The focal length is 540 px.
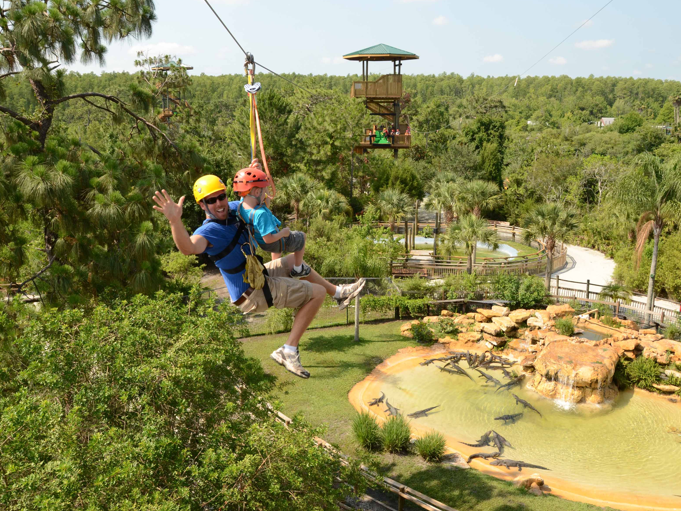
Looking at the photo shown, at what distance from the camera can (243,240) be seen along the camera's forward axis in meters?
5.69

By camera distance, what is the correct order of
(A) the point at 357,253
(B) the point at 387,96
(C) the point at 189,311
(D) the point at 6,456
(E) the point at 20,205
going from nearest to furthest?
(D) the point at 6,456 < (C) the point at 189,311 < (E) the point at 20,205 < (A) the point at 357,253 < (B) the point at 387,96

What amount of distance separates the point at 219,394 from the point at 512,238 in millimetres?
35041

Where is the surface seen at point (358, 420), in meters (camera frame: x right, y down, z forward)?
(0.38, 3.50, 11.43)

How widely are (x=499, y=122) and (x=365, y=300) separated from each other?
3819 cm

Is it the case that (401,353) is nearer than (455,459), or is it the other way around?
(455,459)

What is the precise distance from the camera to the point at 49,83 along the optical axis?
935 cm

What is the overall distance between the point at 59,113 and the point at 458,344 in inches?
2590

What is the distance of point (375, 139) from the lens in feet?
125

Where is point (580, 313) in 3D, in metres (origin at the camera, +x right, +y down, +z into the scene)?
(8.70, 2.10, 19.53)

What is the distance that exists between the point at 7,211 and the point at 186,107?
31.8m

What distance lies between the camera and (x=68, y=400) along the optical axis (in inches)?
195

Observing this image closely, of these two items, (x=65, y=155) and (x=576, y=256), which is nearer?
(x=65, y=155)

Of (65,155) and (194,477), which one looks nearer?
(194,477)

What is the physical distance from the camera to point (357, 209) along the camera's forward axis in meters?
38.6

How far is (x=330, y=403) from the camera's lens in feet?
44.3

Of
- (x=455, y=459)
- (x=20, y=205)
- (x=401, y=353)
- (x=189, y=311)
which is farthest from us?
(x=401, y=353)

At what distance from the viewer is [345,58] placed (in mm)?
38894

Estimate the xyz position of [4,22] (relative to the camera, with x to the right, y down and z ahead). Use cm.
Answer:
(-545, -377, 875)

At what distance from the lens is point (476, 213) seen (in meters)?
28.9

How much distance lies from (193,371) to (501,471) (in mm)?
8165

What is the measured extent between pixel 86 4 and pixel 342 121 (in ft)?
87.4

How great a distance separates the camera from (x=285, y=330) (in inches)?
739
